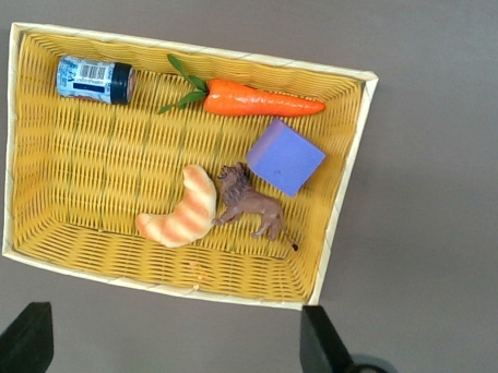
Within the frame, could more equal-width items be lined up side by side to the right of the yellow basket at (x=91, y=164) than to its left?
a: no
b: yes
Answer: b: yes
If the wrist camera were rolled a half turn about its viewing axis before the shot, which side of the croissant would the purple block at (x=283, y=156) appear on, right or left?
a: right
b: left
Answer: b: left
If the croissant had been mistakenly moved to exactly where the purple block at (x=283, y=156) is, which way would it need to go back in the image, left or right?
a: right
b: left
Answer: b: left
